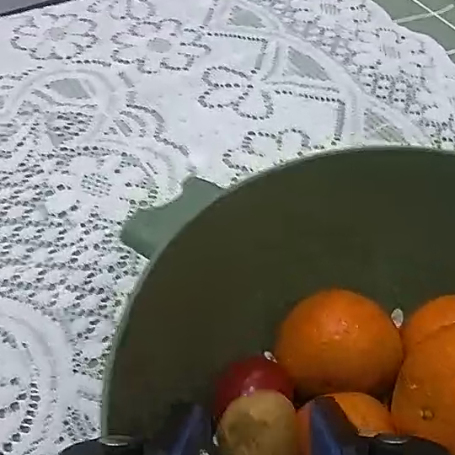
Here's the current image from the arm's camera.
Q1. Determine the distance from the green bowl near [402, 227] to the fruit near [336, 341]. Roughly is fine.
A1. approximately 2 inches

Q2. Would a ruler show the fruit near [336, 341] as wider than 0.8 inches?
A2. yes

